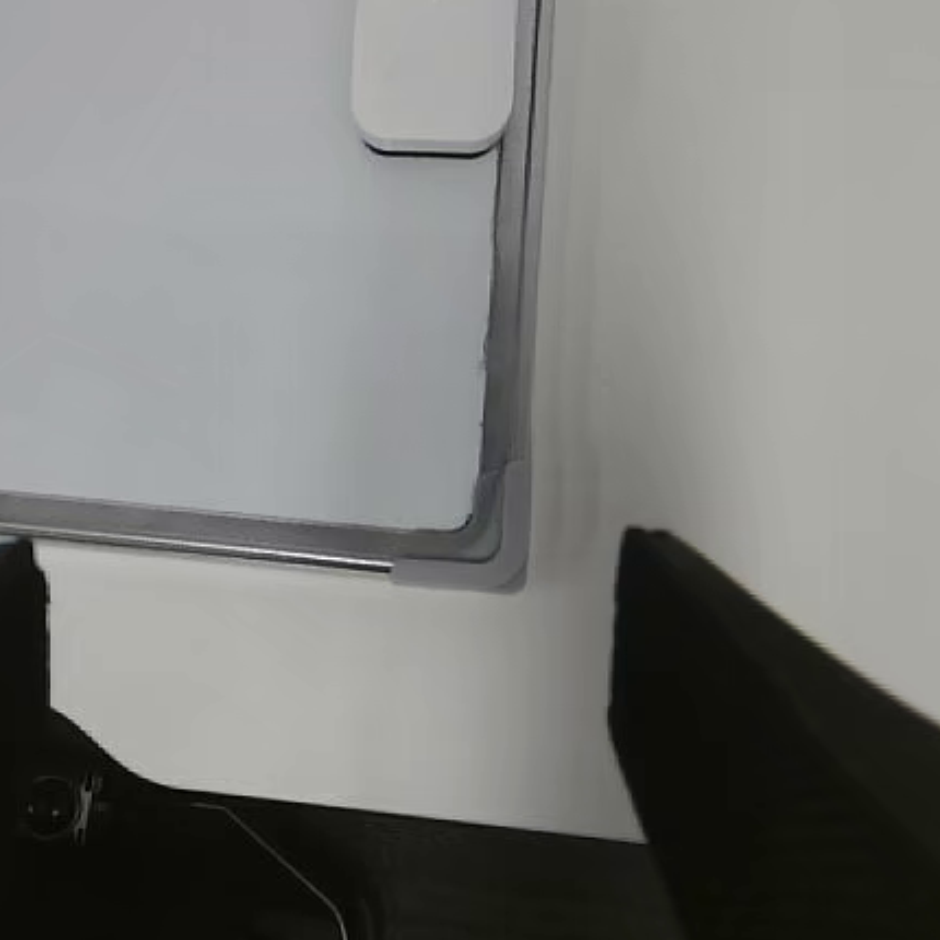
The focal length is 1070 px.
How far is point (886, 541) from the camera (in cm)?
37.9
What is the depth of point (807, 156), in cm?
41.7
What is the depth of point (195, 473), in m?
0.402
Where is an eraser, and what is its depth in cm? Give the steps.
Pixel: (440, 25)
Opposite edges: (355, 22), (514, 30)
Size in the image = √((514 − 355)² + (30 − 22)²) = 159 px
Physical size ≈ 6.4 cm
Distance from the camera = focal length × physical size ÷ size in the image = 1070 × 6.4 ÷ 159 = 43.1 cm
